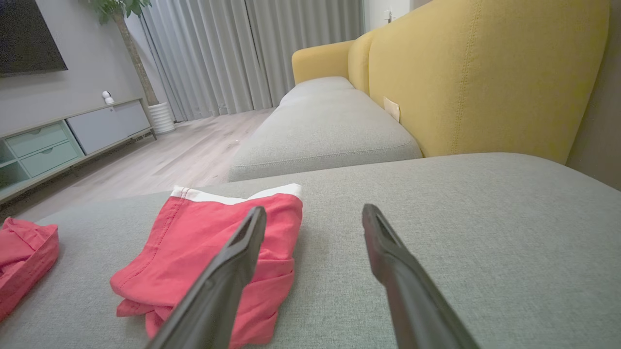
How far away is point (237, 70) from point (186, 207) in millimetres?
3773

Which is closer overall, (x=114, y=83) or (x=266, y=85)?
(x=114, y=83)

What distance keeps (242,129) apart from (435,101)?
2.333m

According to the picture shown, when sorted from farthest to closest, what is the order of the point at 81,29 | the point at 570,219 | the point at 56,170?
1. the point at 81,29
2. the point at 56,170
3. the point at 570,219

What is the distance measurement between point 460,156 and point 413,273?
46.5cm

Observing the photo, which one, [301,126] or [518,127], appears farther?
[301,126]

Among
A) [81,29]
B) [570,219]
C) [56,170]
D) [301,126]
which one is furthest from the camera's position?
[81,29]

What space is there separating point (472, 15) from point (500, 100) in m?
0.176

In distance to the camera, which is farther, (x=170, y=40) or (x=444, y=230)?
(x=170, y=40)

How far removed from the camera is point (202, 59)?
11.132 feet

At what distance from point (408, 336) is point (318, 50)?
9.694ft

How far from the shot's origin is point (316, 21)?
314.9 centimetres

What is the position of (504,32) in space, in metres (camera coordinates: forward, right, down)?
(0.428, 0.364, -0.304)

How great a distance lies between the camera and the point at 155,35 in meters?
3.243

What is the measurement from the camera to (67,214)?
48.0cm

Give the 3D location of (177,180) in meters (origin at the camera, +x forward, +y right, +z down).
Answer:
(1.572, -0.882, -0.093)

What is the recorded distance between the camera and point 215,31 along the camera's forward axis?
3.222 metres

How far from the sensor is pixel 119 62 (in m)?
2.836

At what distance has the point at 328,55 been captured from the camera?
2.534 meters

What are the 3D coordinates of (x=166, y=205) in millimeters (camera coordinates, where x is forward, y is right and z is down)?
(271, -165, 13)

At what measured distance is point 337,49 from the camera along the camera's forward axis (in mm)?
2493

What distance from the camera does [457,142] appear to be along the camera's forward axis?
1.812 ft

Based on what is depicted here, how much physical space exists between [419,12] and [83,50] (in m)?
3.337
